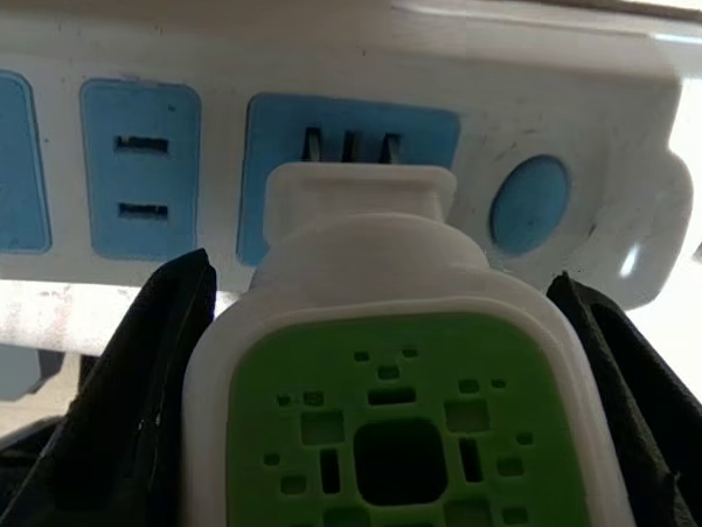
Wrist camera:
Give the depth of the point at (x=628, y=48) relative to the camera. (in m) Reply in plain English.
It's 0.131 metres away.

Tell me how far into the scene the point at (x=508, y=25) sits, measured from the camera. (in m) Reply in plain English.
Around 0.130 metres.

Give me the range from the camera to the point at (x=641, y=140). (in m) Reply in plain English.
Looks like 0.134 metres.

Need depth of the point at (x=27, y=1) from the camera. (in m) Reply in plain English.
Looks like 0.118 metres.

